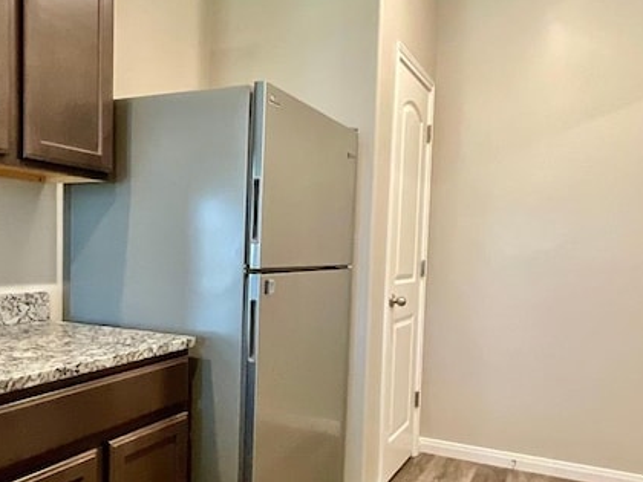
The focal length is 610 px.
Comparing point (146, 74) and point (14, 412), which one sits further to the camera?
point (146, 74)

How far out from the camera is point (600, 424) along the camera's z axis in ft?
10.7

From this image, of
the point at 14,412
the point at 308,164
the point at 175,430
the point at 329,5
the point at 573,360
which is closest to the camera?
the point at 14,412

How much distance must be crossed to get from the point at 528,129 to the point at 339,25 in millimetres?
1286

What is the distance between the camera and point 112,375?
151 cm

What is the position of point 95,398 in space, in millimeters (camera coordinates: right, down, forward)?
(-561, 391, 1437)

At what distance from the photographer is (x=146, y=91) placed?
2495mm

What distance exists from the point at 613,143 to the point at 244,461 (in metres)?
2.51

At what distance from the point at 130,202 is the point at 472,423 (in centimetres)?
241

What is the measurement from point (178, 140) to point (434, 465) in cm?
240

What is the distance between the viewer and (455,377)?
11.5 feet

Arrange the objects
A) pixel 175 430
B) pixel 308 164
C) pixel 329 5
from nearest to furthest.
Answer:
pixel 175 430
pixel 308 164
pixel 329 5

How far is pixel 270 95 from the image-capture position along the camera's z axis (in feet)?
6.11

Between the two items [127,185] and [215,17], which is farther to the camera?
[215,17]

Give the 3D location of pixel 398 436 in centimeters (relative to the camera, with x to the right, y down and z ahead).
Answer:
(40, 103, 318)

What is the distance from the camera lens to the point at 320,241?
2290 millimetres

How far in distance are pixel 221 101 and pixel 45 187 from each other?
2.25ft

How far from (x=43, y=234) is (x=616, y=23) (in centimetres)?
292

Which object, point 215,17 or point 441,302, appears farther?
point 441,302

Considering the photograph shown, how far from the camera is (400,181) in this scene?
2981 millimetres

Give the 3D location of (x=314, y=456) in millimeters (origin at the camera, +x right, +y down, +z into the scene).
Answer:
(-27, 831, 2289)

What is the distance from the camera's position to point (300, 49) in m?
2.78

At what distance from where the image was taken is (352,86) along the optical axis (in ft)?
8.74
